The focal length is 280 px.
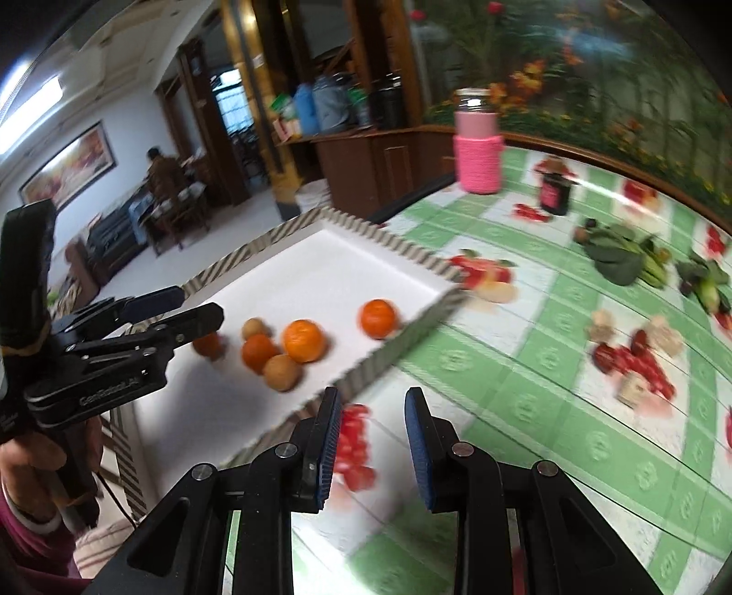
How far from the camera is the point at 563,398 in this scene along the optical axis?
0.170 meters

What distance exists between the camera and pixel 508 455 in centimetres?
15.4

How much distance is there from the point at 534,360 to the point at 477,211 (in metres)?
0.272

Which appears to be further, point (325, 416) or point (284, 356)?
point (284, 356)

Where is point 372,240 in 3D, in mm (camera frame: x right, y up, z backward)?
(4, 93, -302)

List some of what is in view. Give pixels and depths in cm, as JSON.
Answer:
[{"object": "pink-sleeved bottle", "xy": [478, 147], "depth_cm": 35.4}, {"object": "green-and-white fruit-print cloth", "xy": [526, 366], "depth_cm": 19.7}, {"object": "small dark jar", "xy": [555, 195], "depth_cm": 32.6}]

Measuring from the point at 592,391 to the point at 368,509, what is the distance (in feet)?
0.617

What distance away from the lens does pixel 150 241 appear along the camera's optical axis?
8.478ft

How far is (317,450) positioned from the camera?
78 mm

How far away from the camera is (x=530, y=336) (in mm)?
214

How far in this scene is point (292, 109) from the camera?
4.405ft

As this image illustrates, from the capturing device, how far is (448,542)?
0.125 m

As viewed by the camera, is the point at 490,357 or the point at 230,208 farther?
the point at 230,208

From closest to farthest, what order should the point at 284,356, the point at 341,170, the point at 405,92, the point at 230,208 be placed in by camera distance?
the point at 284,356 < the point at 405,92 < the point at 341,170 < the point at 230,208

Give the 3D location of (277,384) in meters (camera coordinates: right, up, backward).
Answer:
(-0.067, -0.043, -0.197)

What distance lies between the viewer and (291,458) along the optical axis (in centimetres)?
7.4

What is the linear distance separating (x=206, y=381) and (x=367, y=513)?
17.9 cm

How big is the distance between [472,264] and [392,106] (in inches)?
50.00
